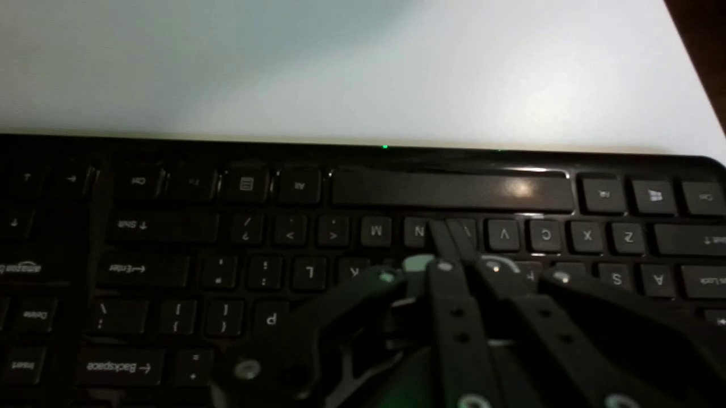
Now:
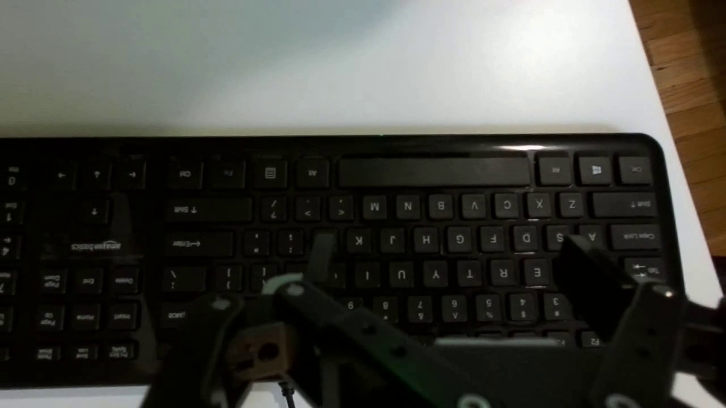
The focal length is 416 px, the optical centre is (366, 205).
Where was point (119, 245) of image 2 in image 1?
[38, 267]
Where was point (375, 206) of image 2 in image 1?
[377, 230]
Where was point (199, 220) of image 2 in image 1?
[149, 239]
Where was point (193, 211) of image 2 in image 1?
[142, 226]
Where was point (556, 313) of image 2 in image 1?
hidden
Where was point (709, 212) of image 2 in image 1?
out of view
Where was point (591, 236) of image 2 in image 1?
[657, 278]
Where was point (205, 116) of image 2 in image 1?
[175, 119]
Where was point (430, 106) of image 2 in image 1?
[446, 119]
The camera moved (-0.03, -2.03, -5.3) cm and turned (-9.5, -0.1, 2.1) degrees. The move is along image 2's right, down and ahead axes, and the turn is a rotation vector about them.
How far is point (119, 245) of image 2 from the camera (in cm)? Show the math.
In image 1: (38, 267)
Lens distortion: small
Corrected for the turn = (38, 267) rotated by (9.5, 0.1, -2.1) degrees = (45, 209)
Shift in x = 45 - 119 = -74 px
Pixels from centre = 45 - 366 = -321 px
Depth = (focal length * move right - pixels from centre * move ahead) / shift = (416 * (-0.03) - (-321) * (-5.3)) / (-74) = (-12.48 - 1701.3) / (-74) = -1713.78 / (-74) = 23.2 cm
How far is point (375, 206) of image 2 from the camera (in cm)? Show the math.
In image 1: (377, 230)
Lens distortion: small
Corrected for the turn = (377, 230) rotated by (9.5, 0.1, -2.1) degrees = (377, 160)
Shift in y = 160 - 206 = -46 px
Pixels from centre = 160 - 205 = -45 px
Depth = (focal length * move down - pixels from centre * move ahead) / shift = (416 * (-2.03) - (-45) * (-5.3)) / (-46) = (-844.48 - 238.5) / (-46) = -1082.98 / (-46) = 23.5 cm
